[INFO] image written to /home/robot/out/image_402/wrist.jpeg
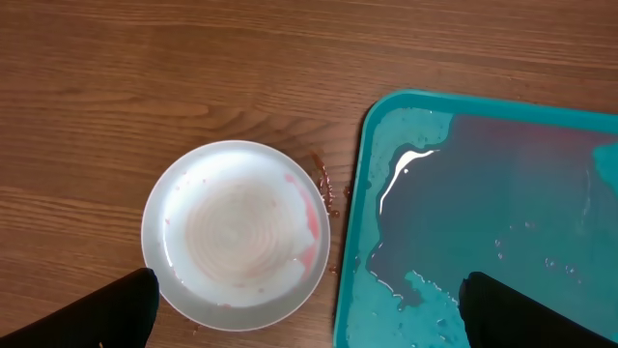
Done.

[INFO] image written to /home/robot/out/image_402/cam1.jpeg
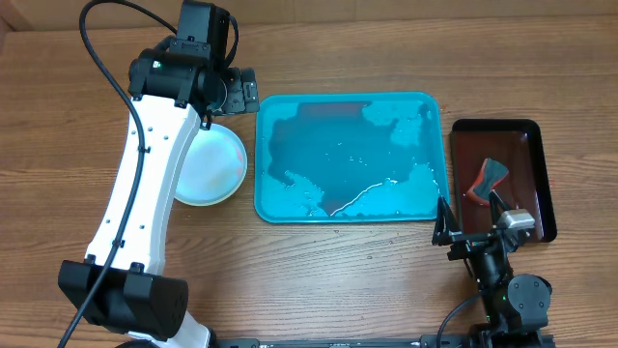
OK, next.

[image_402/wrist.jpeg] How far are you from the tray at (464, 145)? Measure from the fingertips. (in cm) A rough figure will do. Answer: Approx. 29 cm.
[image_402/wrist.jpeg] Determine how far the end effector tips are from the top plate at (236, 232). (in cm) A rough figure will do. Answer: Approx. 24 cm.
